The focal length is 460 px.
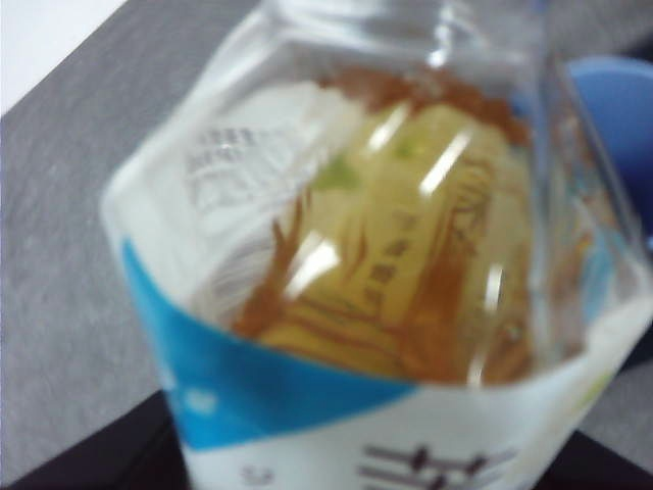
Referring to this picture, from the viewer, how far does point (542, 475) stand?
0.224 ft

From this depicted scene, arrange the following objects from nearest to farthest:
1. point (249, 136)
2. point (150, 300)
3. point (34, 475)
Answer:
1. point (34, 475)
2. point (150, 300)
3. point (249, 136)

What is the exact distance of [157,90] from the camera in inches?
19.72

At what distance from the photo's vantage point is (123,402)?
16.33 inches

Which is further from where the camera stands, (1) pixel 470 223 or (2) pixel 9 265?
(2) pixel 9 265

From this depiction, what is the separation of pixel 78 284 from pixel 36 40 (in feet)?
1.000

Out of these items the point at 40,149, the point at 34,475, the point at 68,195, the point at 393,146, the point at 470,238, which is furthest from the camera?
the point at 40,149

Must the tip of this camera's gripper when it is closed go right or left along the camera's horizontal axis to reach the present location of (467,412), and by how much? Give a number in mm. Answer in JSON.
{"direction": "right", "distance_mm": 21}

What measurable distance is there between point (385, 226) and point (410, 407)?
6.43 inches

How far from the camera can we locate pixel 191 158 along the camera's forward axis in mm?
257

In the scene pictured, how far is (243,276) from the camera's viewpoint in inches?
7.87

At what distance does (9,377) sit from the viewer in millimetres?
496

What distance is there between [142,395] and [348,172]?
0.297m

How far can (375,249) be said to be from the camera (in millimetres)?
201

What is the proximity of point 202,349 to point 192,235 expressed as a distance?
0.474ft

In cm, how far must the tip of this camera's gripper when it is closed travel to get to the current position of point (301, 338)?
2.8

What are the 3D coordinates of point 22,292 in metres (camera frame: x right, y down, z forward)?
(-0.349, 0.052, 0.522)

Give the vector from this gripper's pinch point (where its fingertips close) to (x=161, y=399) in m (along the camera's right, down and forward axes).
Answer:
(-0.036, 0.001, -0.029)

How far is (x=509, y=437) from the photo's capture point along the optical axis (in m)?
0.078

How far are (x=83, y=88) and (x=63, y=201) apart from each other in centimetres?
14.6

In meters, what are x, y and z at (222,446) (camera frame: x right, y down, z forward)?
(-0.017, 0.031, 0.071)

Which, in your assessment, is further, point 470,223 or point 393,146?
point 393,146

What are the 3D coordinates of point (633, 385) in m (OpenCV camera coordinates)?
(0.165, 0.077, 0.257)

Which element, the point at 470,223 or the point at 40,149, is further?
the point at 40,149

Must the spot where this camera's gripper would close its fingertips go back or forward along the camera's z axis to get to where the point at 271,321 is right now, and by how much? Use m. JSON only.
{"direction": "forward", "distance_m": 0.040}

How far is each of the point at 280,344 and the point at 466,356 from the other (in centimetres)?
6.7

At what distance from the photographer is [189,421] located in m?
0.086
